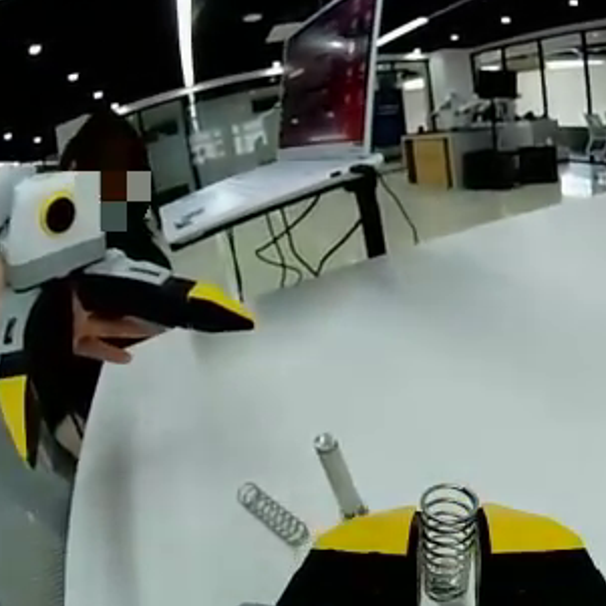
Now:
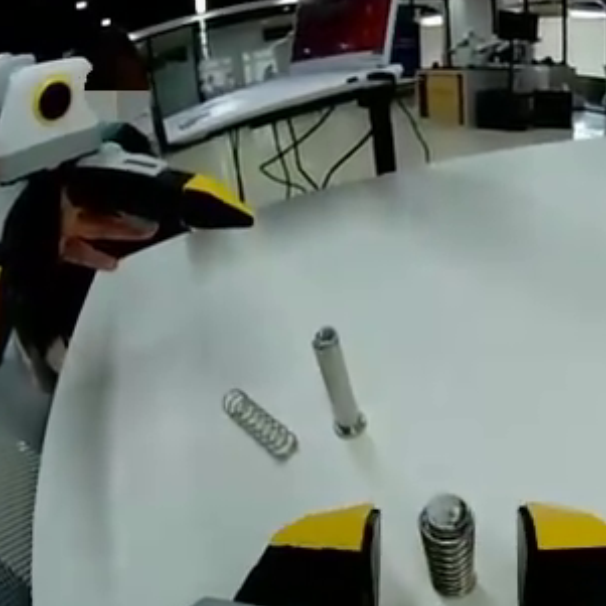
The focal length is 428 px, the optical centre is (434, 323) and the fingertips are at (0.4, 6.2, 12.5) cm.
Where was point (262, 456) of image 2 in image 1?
[276, 542]
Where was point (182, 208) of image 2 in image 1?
[187, 314]
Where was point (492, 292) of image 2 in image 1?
[480, 380]
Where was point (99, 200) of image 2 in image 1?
[108, 304]
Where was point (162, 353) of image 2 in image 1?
[176, 446]
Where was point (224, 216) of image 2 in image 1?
[227, 321]
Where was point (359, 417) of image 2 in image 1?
[362, 507]
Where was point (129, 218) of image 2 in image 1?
[138, 321]
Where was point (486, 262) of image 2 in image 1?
[473, 349]
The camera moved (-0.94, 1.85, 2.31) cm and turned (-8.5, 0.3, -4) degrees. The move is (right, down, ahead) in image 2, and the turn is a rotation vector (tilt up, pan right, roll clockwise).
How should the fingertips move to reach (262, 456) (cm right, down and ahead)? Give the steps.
Same point in image 1: (276, 542)
Lens distortion: too large to triangulate
Depth ≈ 19.4 cm
Right of the camera ≈ -8.6 cm
Down from the camera ≈ 6.6 cm
Offset = (right, down, depth) - fingertips = (-8.6, 6.6, 19.4) - (0.4, 6.2, 12.5) = (-9.0, 0.4, 6.9) cm
Between the fingers? no
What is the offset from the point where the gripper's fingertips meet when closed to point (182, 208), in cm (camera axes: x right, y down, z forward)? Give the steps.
Same point in image 1: (187, 314)
Lens distortion: too large to triangulate
Depth ≈ 21.2 cm
Right of the camera ≈ -14.7 cm
Down from the camera ≈ -6.7 cm
Offset = (right, down, depth) - fingertips = (-14.7, -6.7, 21.2) - (0.4, 6.2, 12.5) = (-15.1, -12.9, 8.7) cm
Between the fingers? no
